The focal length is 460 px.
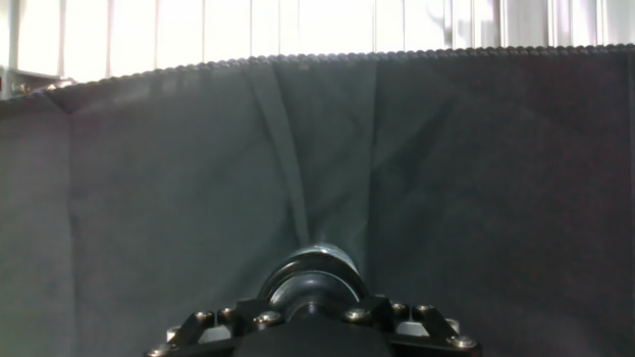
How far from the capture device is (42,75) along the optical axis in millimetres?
362

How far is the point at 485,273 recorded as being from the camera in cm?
36.2

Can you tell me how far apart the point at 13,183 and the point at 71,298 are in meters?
0.103

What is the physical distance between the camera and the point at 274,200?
368 millimetres

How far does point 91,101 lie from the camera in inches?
14.58

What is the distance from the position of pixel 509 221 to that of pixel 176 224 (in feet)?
0.864

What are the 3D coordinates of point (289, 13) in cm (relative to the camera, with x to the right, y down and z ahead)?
(-2.2, -13.4, 37.5)

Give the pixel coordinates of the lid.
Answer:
(310, 271)

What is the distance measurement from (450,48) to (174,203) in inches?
9.98

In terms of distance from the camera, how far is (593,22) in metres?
0.369

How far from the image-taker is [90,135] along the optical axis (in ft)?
1.216

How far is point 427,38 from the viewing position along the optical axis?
1.221 ft

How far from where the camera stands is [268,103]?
0.369 m

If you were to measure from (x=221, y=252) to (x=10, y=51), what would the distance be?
23.6 centimetres

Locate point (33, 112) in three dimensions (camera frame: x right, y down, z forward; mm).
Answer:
(-225, -52, 368)
